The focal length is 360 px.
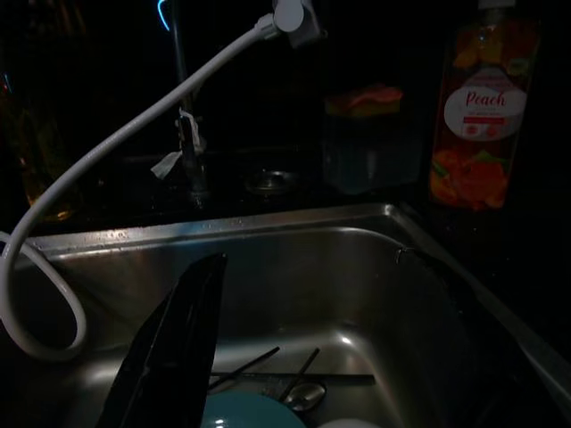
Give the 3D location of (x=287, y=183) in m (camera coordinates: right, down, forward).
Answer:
(0.006, -0.031, 0.530)

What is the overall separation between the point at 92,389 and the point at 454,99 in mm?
589

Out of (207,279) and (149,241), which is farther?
(149,241)

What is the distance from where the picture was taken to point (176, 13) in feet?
1.376

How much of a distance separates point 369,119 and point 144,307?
15.55 inches

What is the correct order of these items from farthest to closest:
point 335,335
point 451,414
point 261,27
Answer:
point 335,335, point 261,27, point 451,414

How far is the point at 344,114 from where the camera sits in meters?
0.460

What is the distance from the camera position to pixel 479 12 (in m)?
0.378

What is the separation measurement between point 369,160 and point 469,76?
15.5 centimetres

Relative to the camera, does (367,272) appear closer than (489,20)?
No

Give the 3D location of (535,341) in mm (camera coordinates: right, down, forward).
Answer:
(187, 102, 264)

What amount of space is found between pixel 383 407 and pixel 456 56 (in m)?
0.416

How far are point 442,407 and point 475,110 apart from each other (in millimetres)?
388

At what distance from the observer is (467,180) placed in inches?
16.57

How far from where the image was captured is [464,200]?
0.431 meters

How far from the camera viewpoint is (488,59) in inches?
14.60

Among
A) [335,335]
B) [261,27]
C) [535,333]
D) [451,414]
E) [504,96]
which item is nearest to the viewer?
[451,414]

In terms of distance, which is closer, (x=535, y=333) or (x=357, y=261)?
(x=535, y=333)

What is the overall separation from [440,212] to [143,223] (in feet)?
1.269

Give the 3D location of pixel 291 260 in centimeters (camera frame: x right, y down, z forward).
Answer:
(1.1, 7.8, 49.4)

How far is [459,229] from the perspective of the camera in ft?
1.317

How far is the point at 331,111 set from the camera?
493 mm

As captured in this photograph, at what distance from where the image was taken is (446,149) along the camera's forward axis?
422 mm
